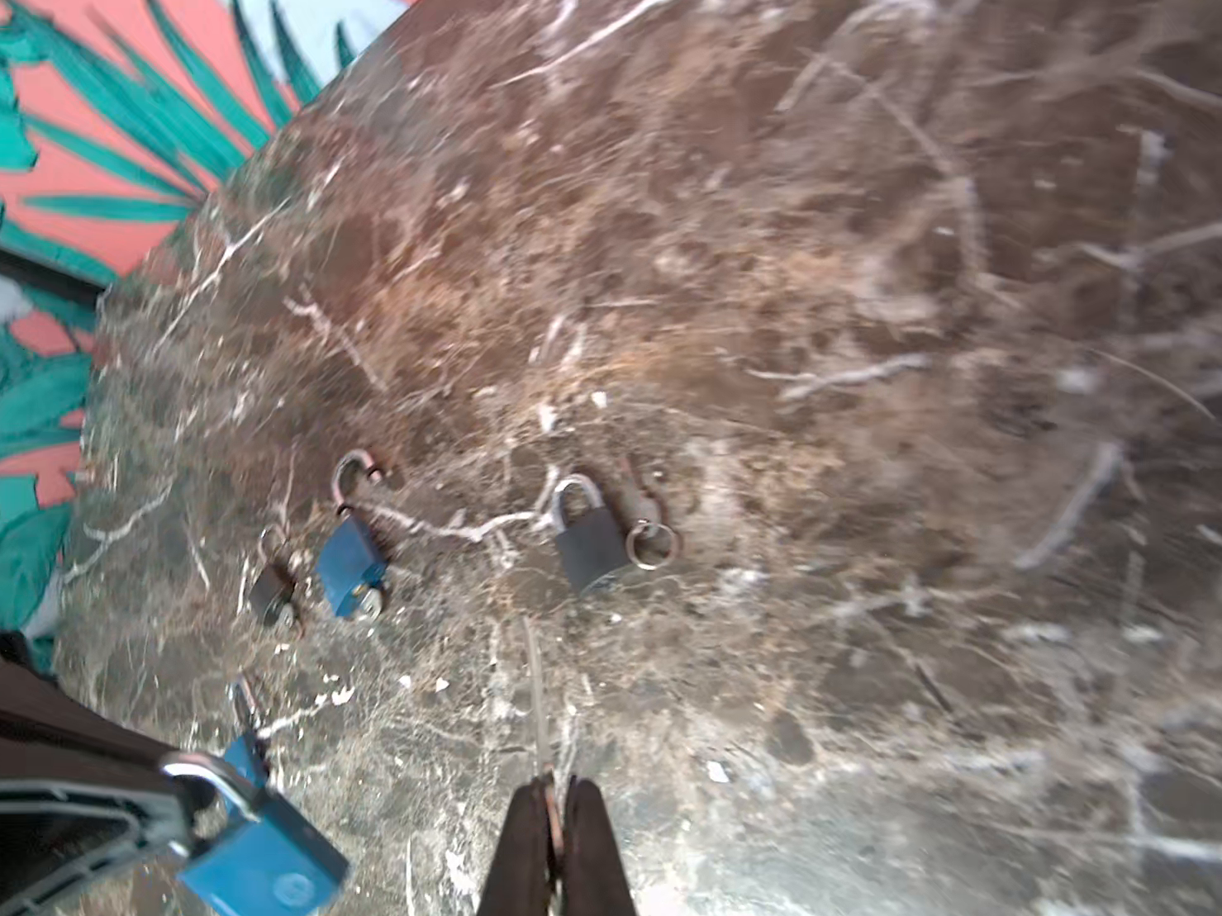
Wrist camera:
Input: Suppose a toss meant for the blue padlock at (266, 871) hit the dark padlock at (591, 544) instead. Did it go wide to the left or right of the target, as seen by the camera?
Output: Right
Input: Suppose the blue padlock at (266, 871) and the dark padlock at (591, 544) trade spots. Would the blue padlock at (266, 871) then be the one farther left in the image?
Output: No
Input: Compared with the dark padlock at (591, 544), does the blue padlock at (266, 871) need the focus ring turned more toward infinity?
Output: No
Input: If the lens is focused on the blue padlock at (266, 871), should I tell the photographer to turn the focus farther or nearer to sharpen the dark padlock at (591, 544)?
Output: Farther
